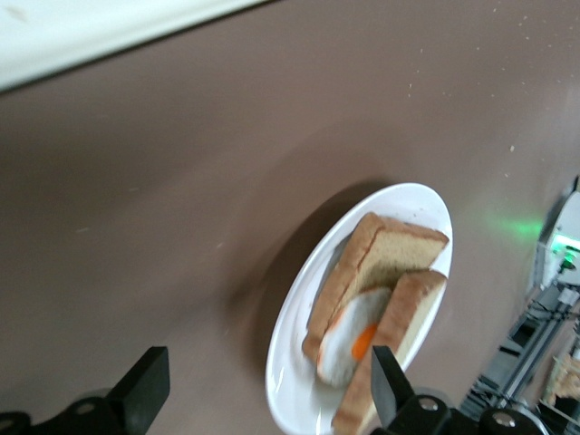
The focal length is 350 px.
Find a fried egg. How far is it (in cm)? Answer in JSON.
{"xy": [347, 339], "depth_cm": 27.0}
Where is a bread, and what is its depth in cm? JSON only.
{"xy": [418, 289], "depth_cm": 24.9}
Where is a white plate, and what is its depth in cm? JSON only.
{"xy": [303, 403], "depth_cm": 27.3}
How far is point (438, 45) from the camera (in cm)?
28.9
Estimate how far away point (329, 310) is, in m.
0.253
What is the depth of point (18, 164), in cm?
13.7
